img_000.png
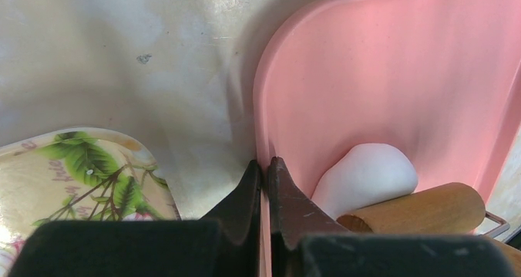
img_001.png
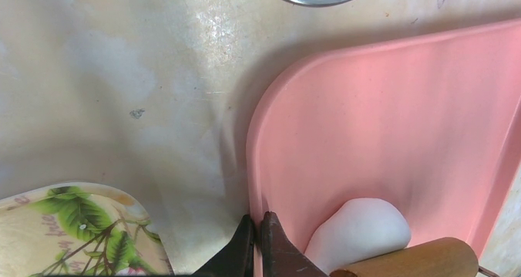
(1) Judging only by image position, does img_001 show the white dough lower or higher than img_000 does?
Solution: lower
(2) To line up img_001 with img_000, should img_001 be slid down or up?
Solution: up
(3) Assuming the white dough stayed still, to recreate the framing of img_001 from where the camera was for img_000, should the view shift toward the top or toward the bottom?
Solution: toward the top
